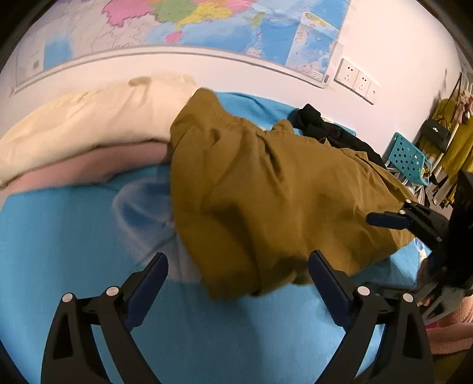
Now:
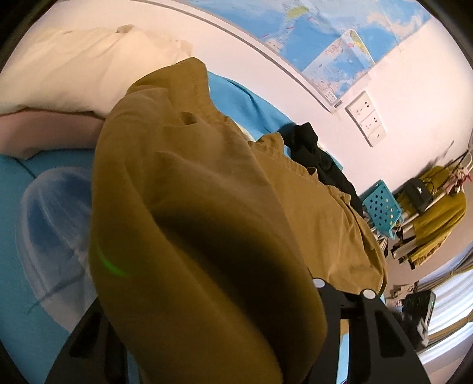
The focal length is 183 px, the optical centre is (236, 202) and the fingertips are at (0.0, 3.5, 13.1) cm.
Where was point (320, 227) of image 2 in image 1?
[338, 178]
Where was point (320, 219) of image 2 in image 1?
[336, 171]
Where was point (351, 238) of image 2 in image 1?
[371, 183]
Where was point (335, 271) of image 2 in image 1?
[360, 207]
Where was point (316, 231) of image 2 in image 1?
[334, 181]
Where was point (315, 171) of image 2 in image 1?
[326, 140]
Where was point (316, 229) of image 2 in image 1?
[334, 180]
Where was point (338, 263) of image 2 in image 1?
[363, 201]
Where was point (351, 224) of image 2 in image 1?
[368, 171]
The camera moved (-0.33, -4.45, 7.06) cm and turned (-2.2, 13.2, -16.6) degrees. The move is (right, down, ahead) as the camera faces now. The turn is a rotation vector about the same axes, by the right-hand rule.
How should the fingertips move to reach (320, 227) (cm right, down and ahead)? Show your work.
Match in image 1: (338, 178)
Lens distortion: too large to triangulate
Depth by eye: about 21.3 cm
Right of the camera: about 10.6 cm
Down from the camera: about 3.2 cm
From the fingertips = (right, down, depth) - fingertips = (10.6, 3.2, 21.3) - (0.0, 3.5, 13.1) = (10.6, -0.3, 8.2) cm
Between the fingers? no
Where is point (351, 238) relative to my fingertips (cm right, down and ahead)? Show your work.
Match in image 1: (371, 183)
Lens distortion: too large to triangulate
Depth by eye: about 25.2 cm
Right of the camera: about 18.7 cm
Down from the camera: about 5.9 cm
From the fingertips = (right, down, depth) - fingertips = (18.7, 5.9, 25.2) - (0.0, 3.5, 13.1) = (18.7, 2.4, 12.1) cm
Between the fingers? no
